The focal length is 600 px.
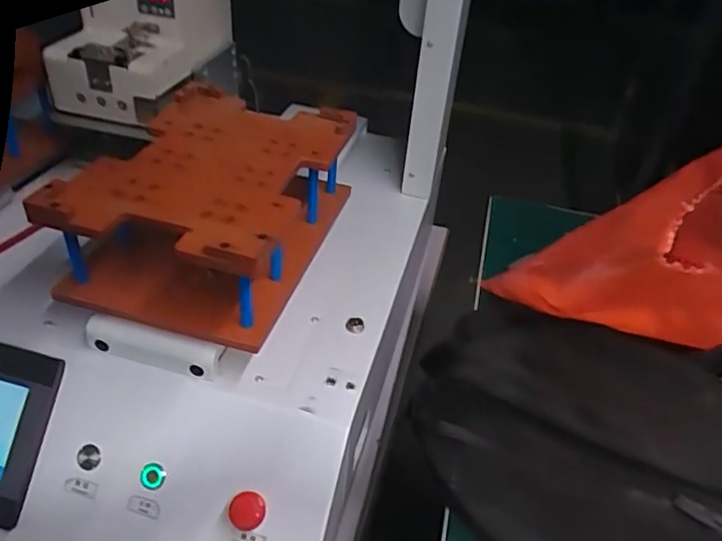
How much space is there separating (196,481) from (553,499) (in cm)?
28.5

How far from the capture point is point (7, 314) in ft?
1.866

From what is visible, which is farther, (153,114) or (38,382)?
(153,114)

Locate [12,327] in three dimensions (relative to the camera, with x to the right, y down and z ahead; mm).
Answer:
(-320, 52, 555)

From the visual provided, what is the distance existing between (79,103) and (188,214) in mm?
281

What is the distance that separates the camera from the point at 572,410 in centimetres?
45.2

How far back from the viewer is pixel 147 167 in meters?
0.532

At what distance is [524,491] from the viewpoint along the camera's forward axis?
421 mm

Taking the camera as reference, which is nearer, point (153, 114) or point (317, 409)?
point (317, 409)

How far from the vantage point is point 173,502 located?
50.1 cm

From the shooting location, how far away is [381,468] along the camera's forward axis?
2.465 ft

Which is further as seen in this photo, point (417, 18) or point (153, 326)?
point (417, 18)

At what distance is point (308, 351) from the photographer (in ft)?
1.827

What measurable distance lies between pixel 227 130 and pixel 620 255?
380mm

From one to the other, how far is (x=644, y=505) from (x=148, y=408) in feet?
1.283

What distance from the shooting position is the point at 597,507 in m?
0.408

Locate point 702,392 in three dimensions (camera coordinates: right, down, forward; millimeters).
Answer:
(257, 92, 455)

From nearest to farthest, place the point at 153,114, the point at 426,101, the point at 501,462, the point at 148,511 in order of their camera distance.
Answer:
the point at 501,462
the point at 148,511
the point at 153,114
the point at 426,101

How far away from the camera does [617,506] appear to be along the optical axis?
0.407m

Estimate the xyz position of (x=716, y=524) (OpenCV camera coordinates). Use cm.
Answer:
(23.1, 16.5, 39.3)

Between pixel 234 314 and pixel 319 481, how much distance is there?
0.152 meters

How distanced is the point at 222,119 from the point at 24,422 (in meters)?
0.332

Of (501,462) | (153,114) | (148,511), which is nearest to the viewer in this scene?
(501,462)
